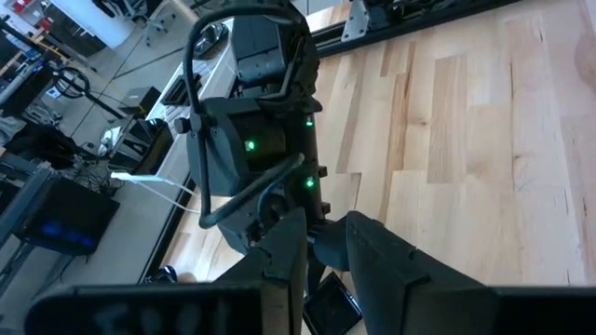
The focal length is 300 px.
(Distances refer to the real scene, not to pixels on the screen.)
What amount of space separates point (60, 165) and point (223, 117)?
12.280 ft

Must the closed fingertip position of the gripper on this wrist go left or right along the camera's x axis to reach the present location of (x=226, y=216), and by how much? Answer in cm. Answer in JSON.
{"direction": "left", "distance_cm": 6.7}

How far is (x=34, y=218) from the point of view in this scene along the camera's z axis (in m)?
2.132

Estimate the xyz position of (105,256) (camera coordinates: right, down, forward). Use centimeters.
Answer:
(-148.0, 65.5, 226.7)

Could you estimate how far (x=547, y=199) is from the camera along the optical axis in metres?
0.295

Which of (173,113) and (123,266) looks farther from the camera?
(123,266)

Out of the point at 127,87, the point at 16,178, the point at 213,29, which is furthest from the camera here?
the point at 127,87

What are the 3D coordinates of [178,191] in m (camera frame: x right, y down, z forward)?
(-0.245, 0.042, 0.603)

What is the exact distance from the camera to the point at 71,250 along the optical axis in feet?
7.587

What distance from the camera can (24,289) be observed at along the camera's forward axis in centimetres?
263.5

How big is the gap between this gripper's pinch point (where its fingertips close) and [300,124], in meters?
0.182

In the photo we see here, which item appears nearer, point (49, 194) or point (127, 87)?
point (49, 194)

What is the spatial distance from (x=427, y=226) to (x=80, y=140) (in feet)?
13.733

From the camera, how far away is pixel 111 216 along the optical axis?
252.3 cm

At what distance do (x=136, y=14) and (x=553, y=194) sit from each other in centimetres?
553.3

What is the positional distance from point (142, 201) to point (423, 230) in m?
2.513

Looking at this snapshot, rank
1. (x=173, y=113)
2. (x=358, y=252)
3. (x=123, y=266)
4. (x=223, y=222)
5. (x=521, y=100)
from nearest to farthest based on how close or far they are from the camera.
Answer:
(x=358, y=252) → (x=223, y=222) → (x=521, y=100) → (x=173, y=113) → (x=123, y=266)

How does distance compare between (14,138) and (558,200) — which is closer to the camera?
(558,200)

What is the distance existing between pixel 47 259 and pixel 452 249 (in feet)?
11.538

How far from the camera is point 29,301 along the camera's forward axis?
2485 mm

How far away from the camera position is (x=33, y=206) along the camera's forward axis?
2.194m

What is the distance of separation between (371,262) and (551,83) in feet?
1.343

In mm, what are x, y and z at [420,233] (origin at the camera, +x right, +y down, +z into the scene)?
(136, 71, 341)

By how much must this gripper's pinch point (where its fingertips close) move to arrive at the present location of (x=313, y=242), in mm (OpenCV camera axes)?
(2, 48, 171)

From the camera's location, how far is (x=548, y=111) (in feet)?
1.106

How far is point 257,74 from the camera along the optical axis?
0.281m

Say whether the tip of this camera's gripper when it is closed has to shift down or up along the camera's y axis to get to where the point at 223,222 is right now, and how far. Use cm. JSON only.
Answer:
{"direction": "down", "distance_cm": 2.9}
